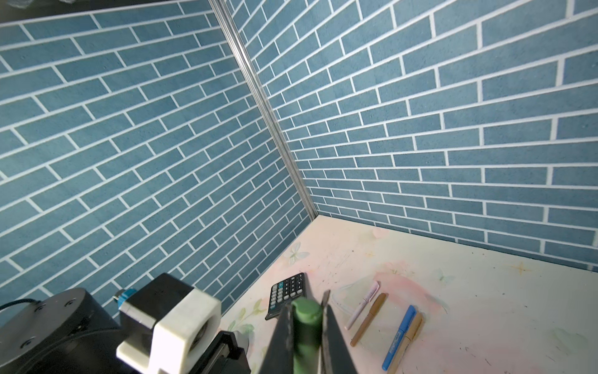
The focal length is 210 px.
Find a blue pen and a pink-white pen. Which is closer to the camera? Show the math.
Blue pen: pixel (410, 314), depth ≈ 46.3 cm
Pink-white pen: pixel (374, 287), depth ≈ 55.2 cm
Comparison: 46.3 < 55.2
Closer: blue pen
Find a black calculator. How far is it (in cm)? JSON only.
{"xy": [287, 290], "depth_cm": 65.0}
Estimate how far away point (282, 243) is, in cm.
91.5
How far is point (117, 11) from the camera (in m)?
0.531
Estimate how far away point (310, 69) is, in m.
0.591
